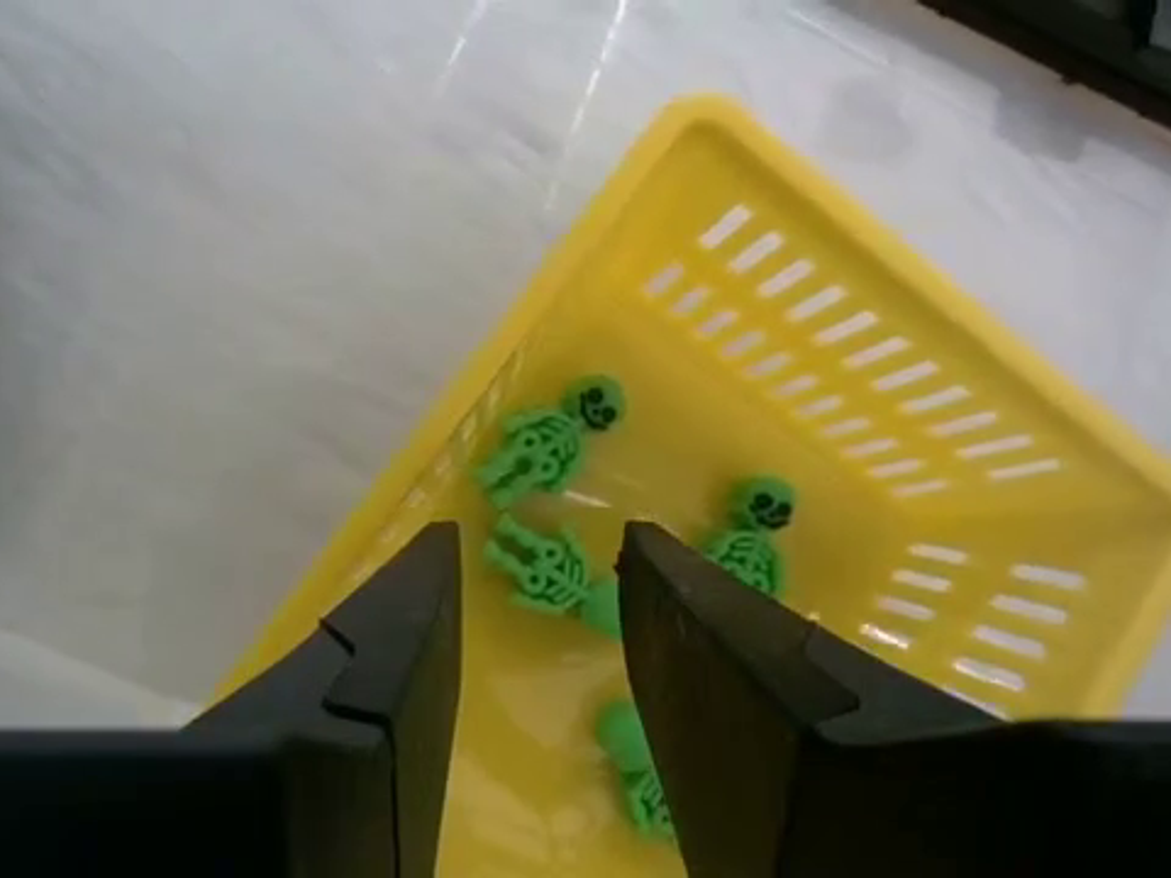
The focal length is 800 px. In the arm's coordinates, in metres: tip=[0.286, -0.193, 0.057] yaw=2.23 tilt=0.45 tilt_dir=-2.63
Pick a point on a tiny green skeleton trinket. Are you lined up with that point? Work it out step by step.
Tiny green skeleton trinket: at (533, 464)
Spot straight below the gripper: (521, 544)
Gap right in the picture ≈ 0.002 m
Gap up in the picture ≈ 0.016 m
Picture right, in the arm's axes = (cos(yaw), sin(yaw)) = (cos(2.23), sin(2.23)) = (-0.612, 0.790)
Picture up, in the arm's axes = (-sin(yaw), cos(yaw)) = (-0.790, -0.612)
Move = gap right × picture right + gap up × picture up = 0.002 × (-0.612, 0.790) + 0.016 × (-0.790, -0.612) = (-0.014, -0.008) m
New position = tip + move = (0.286, -0.193) + (-0.014, -0.008) = (0.272, -0.201) m
Length of the move = √((-0.014)² + (-0.008)²) = 0.016 m
Lined up (within 0.02 m)? 0.016 < 0.02, so yes
